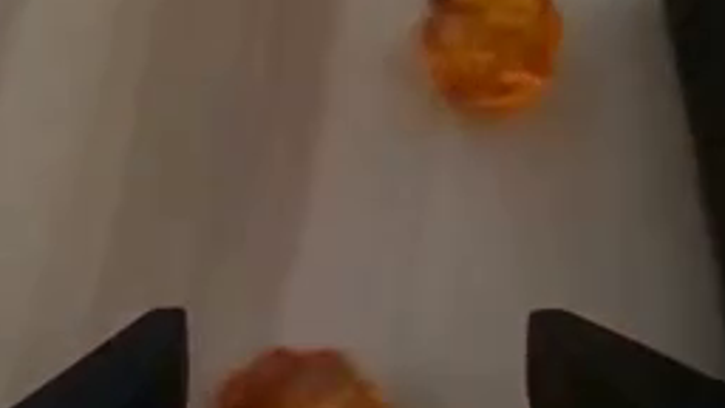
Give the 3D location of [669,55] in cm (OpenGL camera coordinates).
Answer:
(5.2, 2.6, -16.1)

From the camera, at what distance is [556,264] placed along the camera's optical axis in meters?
0.145

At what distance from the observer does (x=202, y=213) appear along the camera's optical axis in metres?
0.135

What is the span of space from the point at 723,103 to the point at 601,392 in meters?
0.070

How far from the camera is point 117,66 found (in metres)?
0.138

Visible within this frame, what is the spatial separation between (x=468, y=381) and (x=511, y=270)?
0.061 ft

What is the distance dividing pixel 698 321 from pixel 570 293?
2.1 centimetres

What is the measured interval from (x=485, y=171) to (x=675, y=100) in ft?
0.122

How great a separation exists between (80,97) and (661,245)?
94mm

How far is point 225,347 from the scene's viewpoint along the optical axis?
0.130 meters

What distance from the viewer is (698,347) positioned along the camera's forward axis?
0.147 meters

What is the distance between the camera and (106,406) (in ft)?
0.246

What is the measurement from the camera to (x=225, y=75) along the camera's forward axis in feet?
0.464

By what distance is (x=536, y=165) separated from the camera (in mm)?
149

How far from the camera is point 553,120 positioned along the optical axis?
0.499 feet

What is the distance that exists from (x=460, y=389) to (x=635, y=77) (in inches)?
2.43

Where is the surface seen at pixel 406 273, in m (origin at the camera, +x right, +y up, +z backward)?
(0.006, -0.010, -0.139)

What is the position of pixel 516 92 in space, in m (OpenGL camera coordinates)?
(0.024, 0.018, -0.148)
